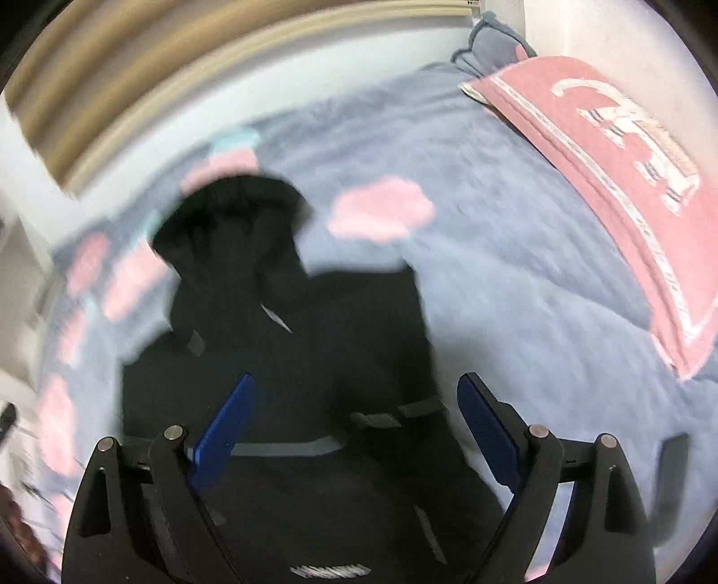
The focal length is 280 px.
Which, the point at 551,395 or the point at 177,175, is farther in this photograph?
the point at 177,175

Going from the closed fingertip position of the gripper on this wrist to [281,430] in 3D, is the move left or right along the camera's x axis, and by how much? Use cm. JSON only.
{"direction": "left", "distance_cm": 8.2}

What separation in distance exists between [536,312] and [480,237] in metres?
0.125

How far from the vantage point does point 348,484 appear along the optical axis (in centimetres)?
21.9

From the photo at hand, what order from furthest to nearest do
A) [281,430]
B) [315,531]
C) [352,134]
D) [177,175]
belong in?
[177,175], [352,134], [281,430], [315,531]

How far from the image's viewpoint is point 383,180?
436 millimetres

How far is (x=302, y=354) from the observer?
304 millimetres

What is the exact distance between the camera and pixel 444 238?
35.2 centimetres

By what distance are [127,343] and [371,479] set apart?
1.679 ft

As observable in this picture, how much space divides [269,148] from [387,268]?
1.554 feet

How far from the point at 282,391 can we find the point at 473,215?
0.339 meters

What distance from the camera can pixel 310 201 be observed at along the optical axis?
1.508ft

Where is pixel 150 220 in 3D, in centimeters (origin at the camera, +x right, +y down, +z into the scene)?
(-58.7, -22.3, 60.0)

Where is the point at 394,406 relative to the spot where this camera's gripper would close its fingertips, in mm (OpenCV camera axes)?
(35, 68, 124)

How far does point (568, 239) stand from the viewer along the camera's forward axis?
0.296m

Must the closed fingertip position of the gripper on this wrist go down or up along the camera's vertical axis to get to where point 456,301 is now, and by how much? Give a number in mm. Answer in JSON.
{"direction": "up", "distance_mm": 33}

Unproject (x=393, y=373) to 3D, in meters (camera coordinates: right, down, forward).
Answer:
(0.038, 0.075, 0.272)

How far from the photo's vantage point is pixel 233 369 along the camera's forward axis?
0.316 m

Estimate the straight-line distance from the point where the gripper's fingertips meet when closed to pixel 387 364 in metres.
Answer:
0.154

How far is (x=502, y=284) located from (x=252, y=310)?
31.4 centimetres

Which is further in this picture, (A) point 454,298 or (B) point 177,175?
(B) point 177,175

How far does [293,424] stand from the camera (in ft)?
0.870

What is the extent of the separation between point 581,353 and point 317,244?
0.384 metres

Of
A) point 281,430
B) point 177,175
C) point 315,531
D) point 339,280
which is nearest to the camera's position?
point 315,531

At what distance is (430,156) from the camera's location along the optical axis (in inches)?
17.24

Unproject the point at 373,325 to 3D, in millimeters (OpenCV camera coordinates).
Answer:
(17, 28, 283)

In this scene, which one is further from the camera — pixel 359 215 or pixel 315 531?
pixel 359 215
